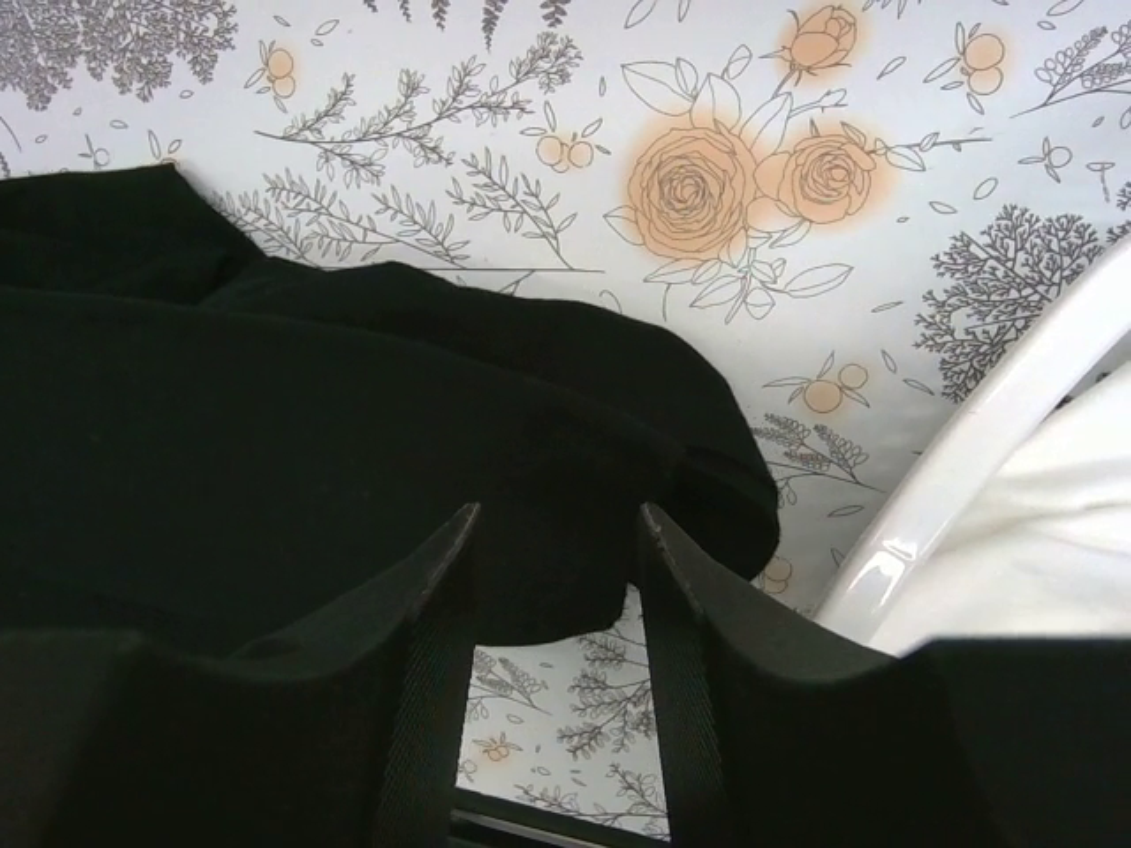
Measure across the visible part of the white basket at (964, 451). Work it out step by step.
True size ≈ 1.3 cm
Edge pixels: (954, 412), (1008, 456)
Size in pixels = √((1008 - 954)² + (456 - 412)²) = 70 px
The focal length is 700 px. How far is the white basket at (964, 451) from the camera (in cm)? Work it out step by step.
Depth = focal length · true size / size in pixels = 700 · 1.3 / 70 = 13.0 cm
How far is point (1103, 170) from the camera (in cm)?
19.3
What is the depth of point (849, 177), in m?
0.208
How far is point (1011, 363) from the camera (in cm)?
12.9
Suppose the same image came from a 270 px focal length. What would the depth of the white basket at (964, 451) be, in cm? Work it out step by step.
Depth = focal length · true size / size in pixels = 270 · 1.3 / 70 = 5.0 cm
